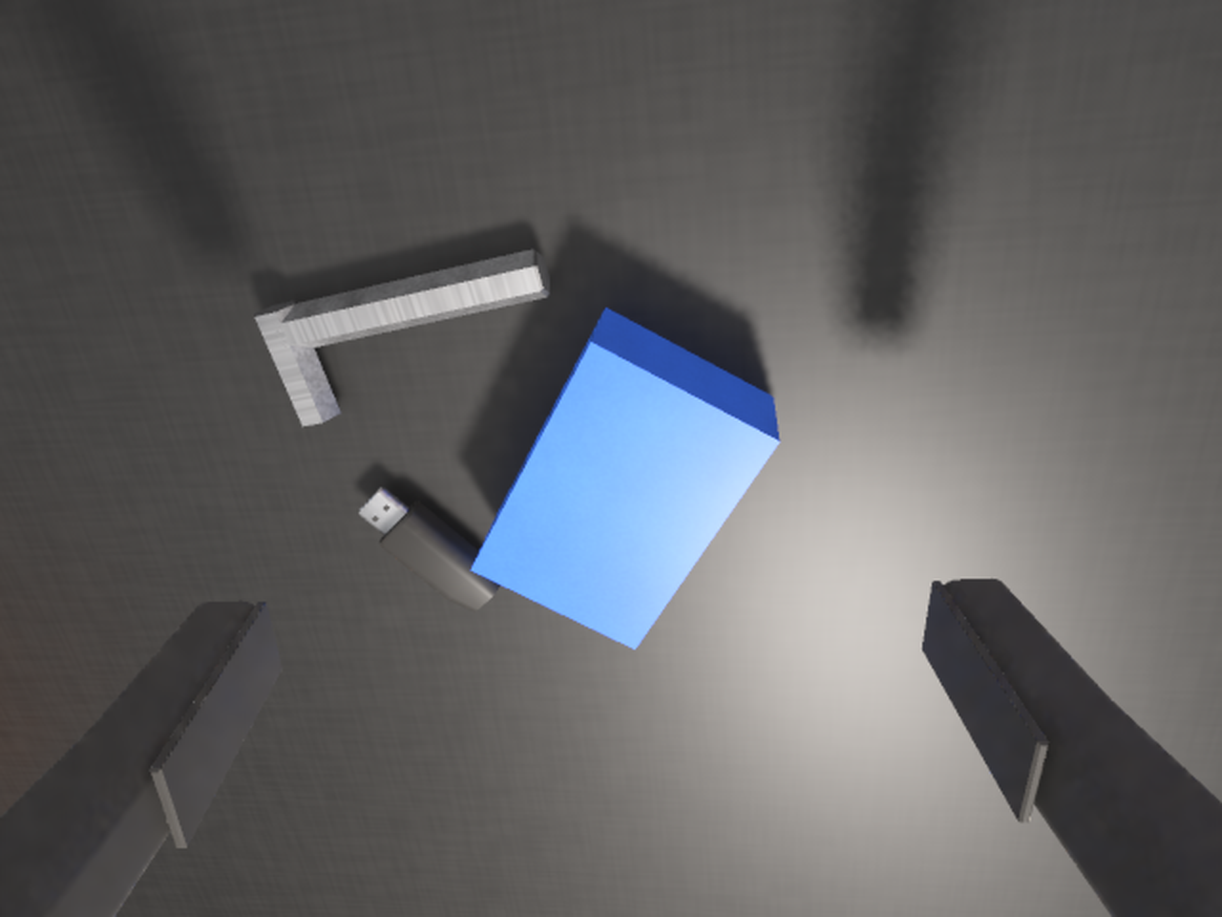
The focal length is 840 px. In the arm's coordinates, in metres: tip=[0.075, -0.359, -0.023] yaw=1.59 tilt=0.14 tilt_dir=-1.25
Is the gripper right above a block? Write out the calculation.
Block: pixel (627, 480)
Spot straight below the gripper: (621, 521)
Offset right in the image ≈ 0.001 m
Offset up in the image ≈ 0.008 m
Image right, in the arm's axes = (cos(yaw), sin(yaw)) = (cos(1.59), sin(1.59)) = (-0.019, 1.000)
Image up, in the arm's axes = (-sin(yaw), cos(yaw)) = (-1.000, -0.019)
Move = offset right × image right + offset up × image up = 0.001 × (-0.019, 1.000) + 0.008 × (-1.000, -0.019) = (-0.008, 0.001) m
Goal = tip + move = (0.075, -0.359) + (-0.008, 0.001) = (0.067, -0.358) m
Distance to move = √((-0.008)² + 0.001²) = 0.008 m
Lined up (within 0.02 m)? 0.008 < 0.02, so yes
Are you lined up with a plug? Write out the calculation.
Plug: pixel (428, 549)
Spot straight below the gripper: (621, 521)
Offset right in the image ≈ -0.039 m
Offset up in the image ≈ -0.014 m
Image right, in the arm's axes = (cos(yaw), sin(yaw)) = (cos(1.59), sin(1.59)) = (-0.019, 1.000)
Image up, in the arm's axes = (-sin(yaw), cos(yaw)) = (-1.000, -0.019)
Move = offset right × image right + offset up × image up = -0.039 × (-0.019, 1.000) + (-0.014) × (-1.000, -0.019) = (0.015, -0.039) m
Goal = tip + move = (0.075, -0.359) + (0.015, -0.039) = (0.090, -0.398) m
Distance to move = √(0.015² + (-0.039)²) = 0.042 m
Lined up (within 0.02 m)? 0.042 ≥ 0.02, so no
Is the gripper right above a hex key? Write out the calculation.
Hex key: pixel (388, 314)
Spot straight below the gripper: (621, 521)
Offset right in the image ≈ -0.040 m
Offset up in the image ≈ 0.032 m
Image right, in the arm's axes = (cos(yaw), sin(yaw)) = (cos(1.59), sin(1.59)) = (-0.019, 1.000)
Image up, in the arm's axes = (-sin(yaw), cos(yaw)) = (-1.000, -0.019)
Move = offset right × image right + offset up × image up = -0.040 × (-0.019, 1.000) + 0.032 × (-1.000, -0.019) = (-0.031, -0.041) m
Goal = tip + move = (0.075, -0.359) + (-0.031, -0.041) = (0.044, -0.400) m
Distance to move = √((-0.031)² + (-0.041)²) = 0.051 m
Lined up (within 0.02 m)? 0.051 ≥ 0.02, so no
